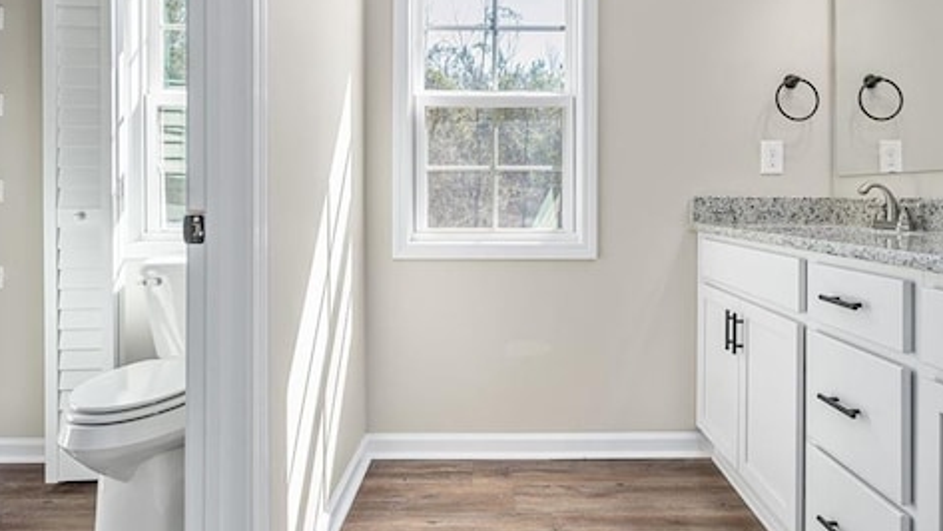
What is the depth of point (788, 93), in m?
2.598
